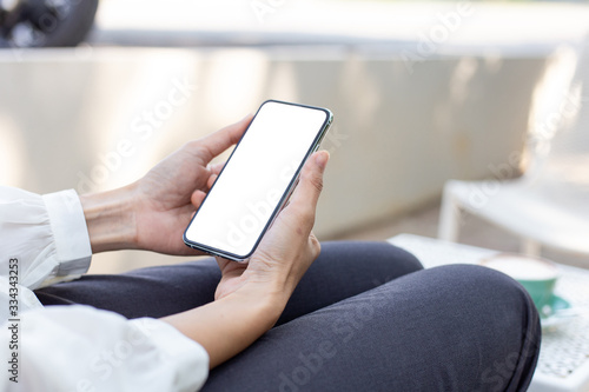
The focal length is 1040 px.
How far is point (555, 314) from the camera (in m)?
1.074
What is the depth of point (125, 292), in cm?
90.4
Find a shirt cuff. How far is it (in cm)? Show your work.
Pixel: (68, 232)
Opposite edges: (61, 191), (77, 273)
Span in pixels = sqrt((77 - 61)^2 + (273 - 191)^2) = 84 px
Real span: about 7.5 cm
Depth = focal length * real span / span in pixels = 1040 * 7.5 / 84 = 92.9 cm
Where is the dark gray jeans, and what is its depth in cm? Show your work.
Pixel: (353, 324)
Opposite edges: (35, 292), (537, 338)
Span in pixels = sqrt((537 - 35)^2 + (338 - 292)^2) = 504 px
Real span: about 40.2 cm
Depth = focal length * real span / span in pixels = 1040 * 40.2 / 504 = 83.0 cm
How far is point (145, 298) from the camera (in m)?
0.906
